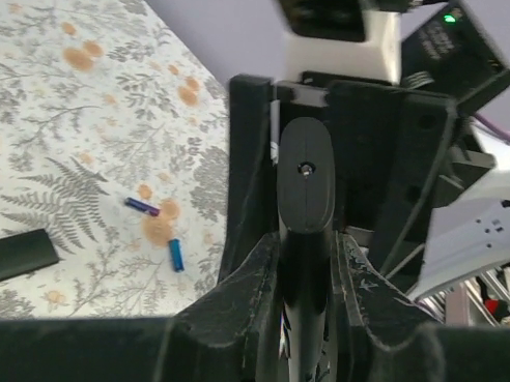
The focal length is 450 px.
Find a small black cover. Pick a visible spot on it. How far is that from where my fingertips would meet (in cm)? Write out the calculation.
Where the fingertips would meet: pixel (310, 244), depth ≈ 14.9 cm
Small black cover: pixel (16, 255), depth ≈ 41.4 cm
Forward = object depth - fingertip depth = 41.4 - 14.9 = 26.5 cm
Right of the fingertips ≈ -28.1 cm
Down from the fingertips ≈ 4.4 cm
Straight-line distance = sqrt(forward^2 + right^2 + down^2) = sqrt(26.5^2 + (-28.1)^2 + 4.4^2) = 38.9 cm
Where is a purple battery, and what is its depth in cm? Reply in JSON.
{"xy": [142, 206], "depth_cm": 55.6}
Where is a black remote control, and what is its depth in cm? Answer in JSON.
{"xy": [306, 178], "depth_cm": 11.2}
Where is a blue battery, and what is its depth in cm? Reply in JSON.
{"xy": [177, 255], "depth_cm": 55.6}
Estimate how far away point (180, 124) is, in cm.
69.8
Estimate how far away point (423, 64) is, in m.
0.267
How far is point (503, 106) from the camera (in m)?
0.775
